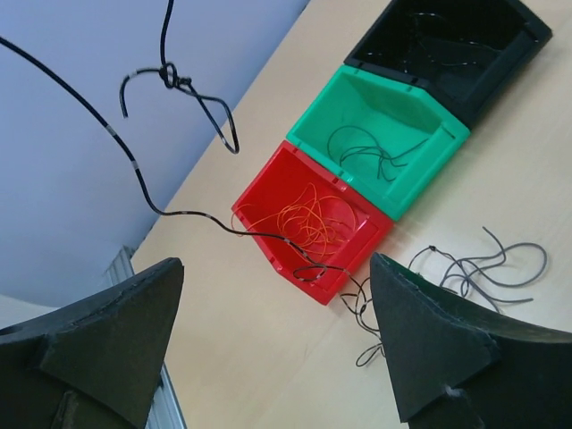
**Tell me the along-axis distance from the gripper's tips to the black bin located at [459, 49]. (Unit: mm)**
357

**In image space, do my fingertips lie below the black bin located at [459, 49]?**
yep

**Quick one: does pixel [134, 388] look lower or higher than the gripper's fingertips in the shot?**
lower

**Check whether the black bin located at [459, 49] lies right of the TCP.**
yep

